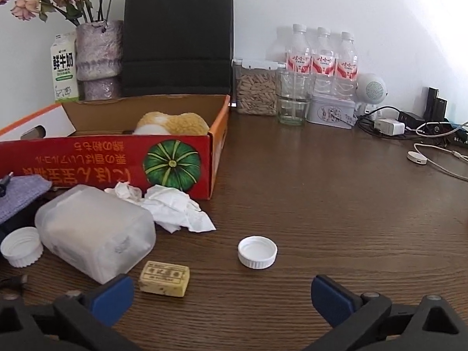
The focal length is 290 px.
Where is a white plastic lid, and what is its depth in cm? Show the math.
Location: (257, 251)
Edges: (238, 252), (276, 252)
Size in pixels = 276 - 238 = 38 px
Real size: about 3.0 cm
Depth = focal length * real size / size in pixels = 290 * 3.0 / 38 = 22.9 cm
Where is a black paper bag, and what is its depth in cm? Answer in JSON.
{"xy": [179, 27], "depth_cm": 54.0}
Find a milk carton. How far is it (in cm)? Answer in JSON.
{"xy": [63, 49], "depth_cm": 58.1}
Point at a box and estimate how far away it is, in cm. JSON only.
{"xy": [332, 111], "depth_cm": 57.4}
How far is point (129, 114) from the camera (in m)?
0.479
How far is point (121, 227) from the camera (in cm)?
19.4
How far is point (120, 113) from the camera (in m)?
0.478
